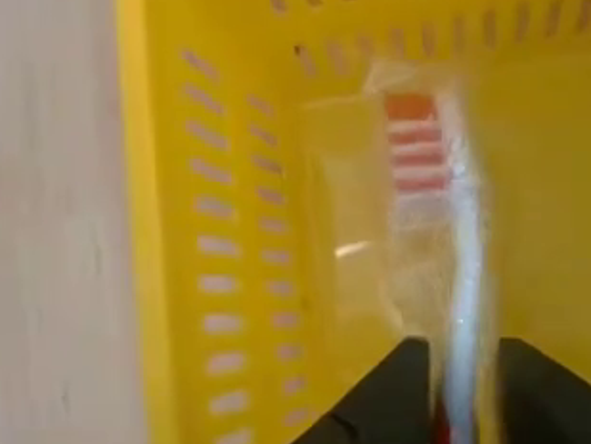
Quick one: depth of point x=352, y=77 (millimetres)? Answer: About 149 mm.
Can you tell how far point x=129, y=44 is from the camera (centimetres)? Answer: About 10.9 cm.
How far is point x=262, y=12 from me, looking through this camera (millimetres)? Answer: Somewhere near 127 mm.
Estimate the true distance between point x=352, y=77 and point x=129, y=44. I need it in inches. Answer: Roughly 2.2 in.
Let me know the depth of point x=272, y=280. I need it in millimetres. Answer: 135 mm or so.
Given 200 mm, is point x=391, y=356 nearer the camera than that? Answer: yes
